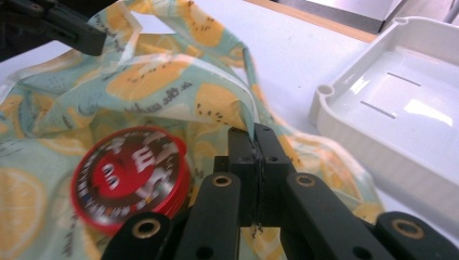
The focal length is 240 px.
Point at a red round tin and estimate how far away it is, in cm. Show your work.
Location: (132, 173)
Edge pixels: (71, 197), (185, 160)
Size in the image = √((185 - 71)² + (197 - 160)²) = 120 px
Actual size ≈ 6.2 cm
Distance = focal length × actual size / size in the image = 240 × 6.2 / 120 = 12.4 cm
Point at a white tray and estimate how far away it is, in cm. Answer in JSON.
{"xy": [390, 114], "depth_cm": 23.5}
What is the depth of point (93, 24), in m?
0.184
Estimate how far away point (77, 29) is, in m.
0.176
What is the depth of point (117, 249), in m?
0.049
